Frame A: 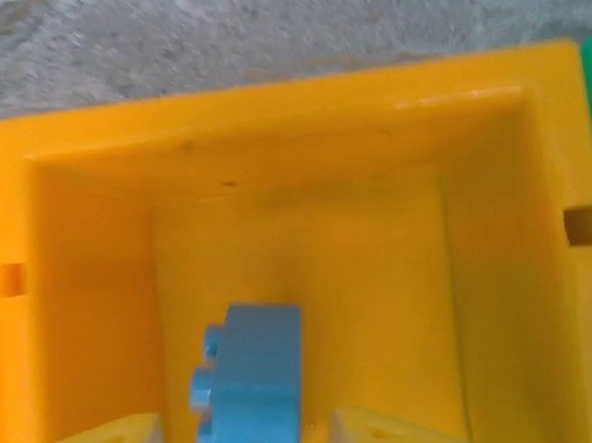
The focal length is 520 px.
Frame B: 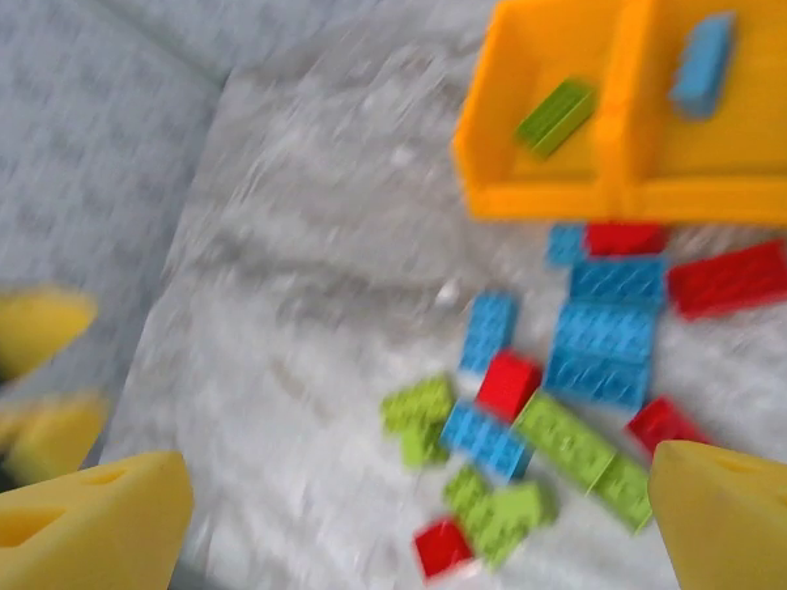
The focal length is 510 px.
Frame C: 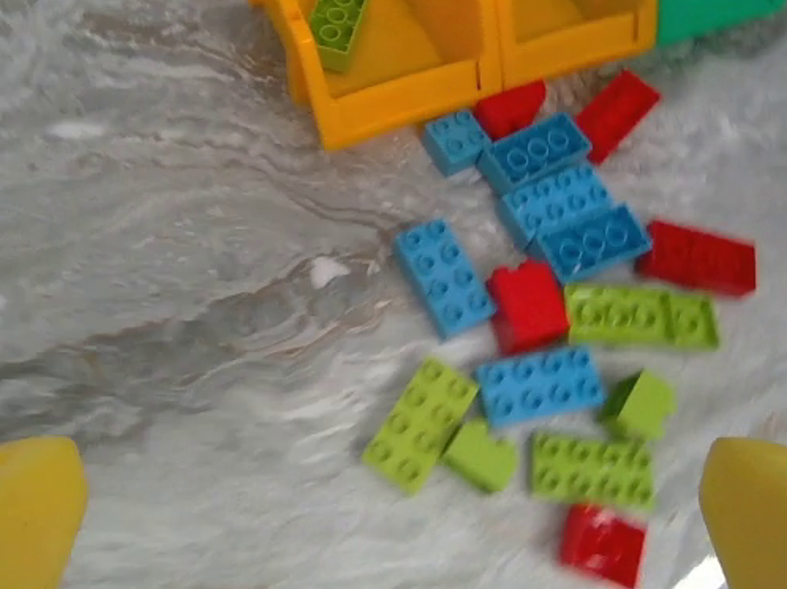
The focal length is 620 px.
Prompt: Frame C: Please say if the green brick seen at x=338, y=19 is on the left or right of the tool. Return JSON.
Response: {"answer": "left"}

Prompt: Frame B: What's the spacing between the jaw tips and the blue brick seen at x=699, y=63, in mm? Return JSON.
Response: {"answer_mm": 370}

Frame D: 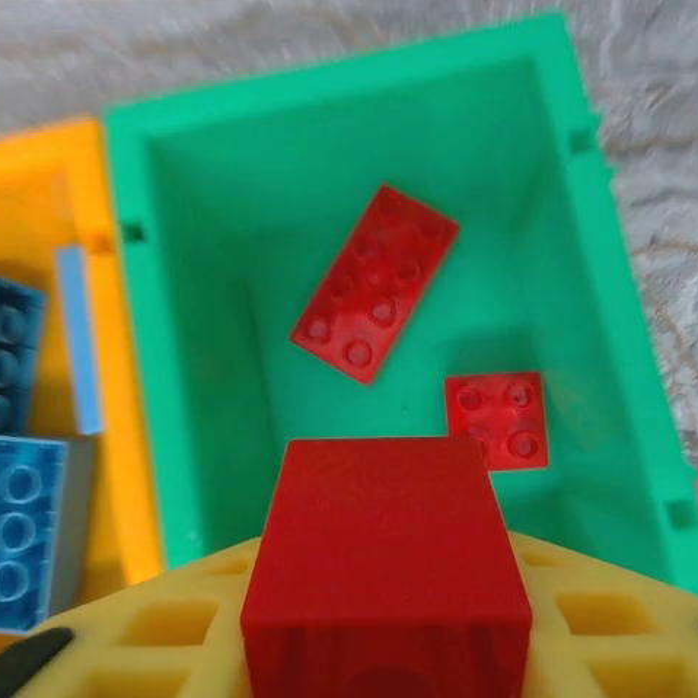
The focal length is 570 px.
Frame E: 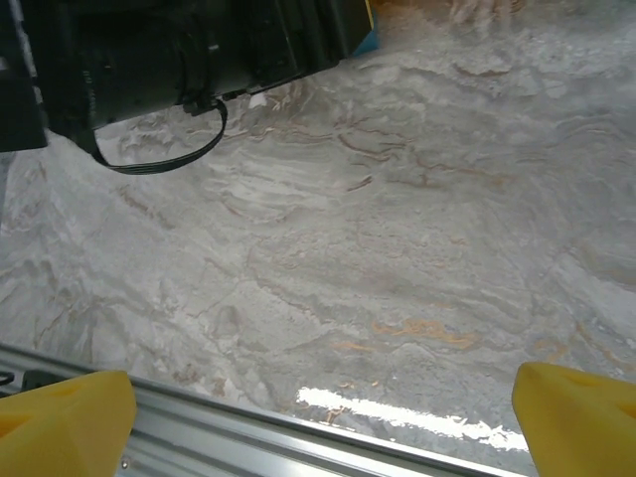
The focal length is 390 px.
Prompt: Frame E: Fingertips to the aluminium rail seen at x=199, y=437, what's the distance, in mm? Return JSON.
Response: {"answer_mm": 346}

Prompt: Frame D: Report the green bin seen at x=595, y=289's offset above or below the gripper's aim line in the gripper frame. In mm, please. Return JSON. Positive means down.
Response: {"down_mm": -28}

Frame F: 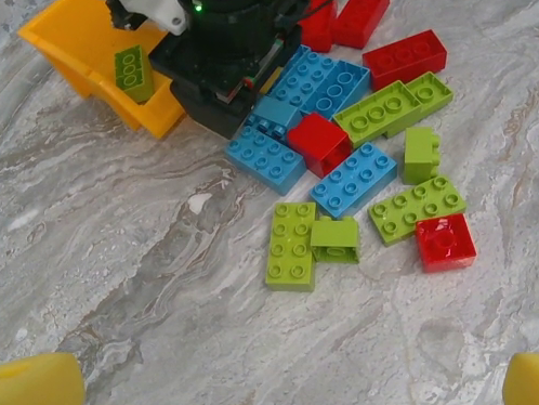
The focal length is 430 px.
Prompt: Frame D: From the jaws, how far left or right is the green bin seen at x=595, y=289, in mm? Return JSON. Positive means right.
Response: {"right_mm": 49}

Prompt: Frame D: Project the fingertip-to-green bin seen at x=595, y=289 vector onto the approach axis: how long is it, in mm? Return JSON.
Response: {"answer_mm": 56}

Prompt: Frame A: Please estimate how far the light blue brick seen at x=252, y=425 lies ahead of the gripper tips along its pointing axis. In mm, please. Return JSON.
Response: {"answer_mm": 11}

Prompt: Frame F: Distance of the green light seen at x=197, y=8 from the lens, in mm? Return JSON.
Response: {"answer_mm": 239}

